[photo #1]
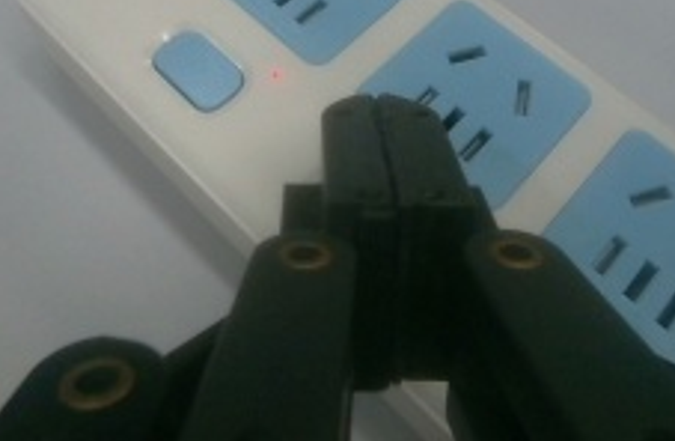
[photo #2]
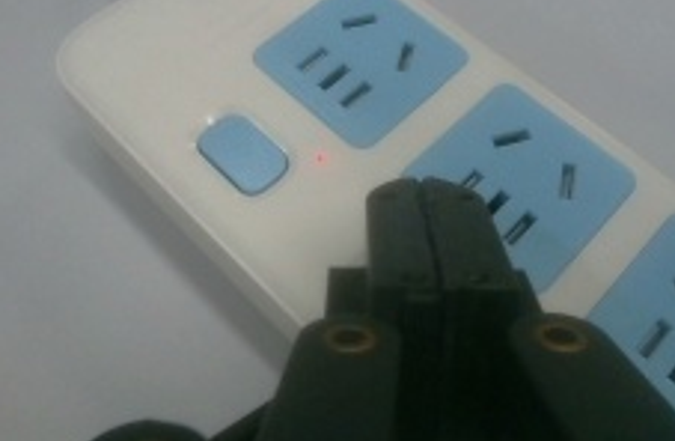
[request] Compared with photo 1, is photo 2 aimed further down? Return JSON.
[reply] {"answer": "no"}
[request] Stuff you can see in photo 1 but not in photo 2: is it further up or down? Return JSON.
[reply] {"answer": "down"}
